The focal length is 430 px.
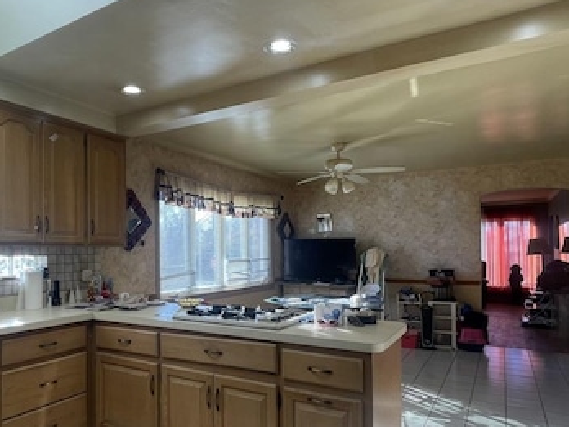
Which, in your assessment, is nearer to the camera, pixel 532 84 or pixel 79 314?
pixel 79 314

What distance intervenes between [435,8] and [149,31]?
1.39 meters

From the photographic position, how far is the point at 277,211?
674 cm

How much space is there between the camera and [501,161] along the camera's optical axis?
19.8 ft

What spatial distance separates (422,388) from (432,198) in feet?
10.0

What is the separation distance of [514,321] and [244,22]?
836 centimetres

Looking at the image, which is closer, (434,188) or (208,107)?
(208,107)

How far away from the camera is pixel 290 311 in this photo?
2728mm

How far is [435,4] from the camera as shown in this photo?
2.15m

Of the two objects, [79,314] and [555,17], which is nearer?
[555,17]

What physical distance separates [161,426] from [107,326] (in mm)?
744

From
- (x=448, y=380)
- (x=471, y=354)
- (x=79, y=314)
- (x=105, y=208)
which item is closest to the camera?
(x=79, y=314)

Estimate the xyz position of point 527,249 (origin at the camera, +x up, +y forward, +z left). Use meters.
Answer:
(-0.88, 10.53, -5.39)

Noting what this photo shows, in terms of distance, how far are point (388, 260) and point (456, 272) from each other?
36.4 inches

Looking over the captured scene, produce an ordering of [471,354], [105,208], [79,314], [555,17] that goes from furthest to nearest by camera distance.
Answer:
[471,354] > [105,208] > [79,314] > [555,17]

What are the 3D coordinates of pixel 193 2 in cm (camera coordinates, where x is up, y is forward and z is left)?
(94, 199, 43)

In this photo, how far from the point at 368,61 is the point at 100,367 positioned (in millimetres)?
2541

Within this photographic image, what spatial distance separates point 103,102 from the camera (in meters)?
3.21

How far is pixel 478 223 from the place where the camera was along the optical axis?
20.7 feet

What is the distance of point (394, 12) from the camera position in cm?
220

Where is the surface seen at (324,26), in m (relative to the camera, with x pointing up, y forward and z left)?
(0.93, 2.29, -0.18)

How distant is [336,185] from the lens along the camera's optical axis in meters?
4.86

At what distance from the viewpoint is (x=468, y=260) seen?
20.7 feet
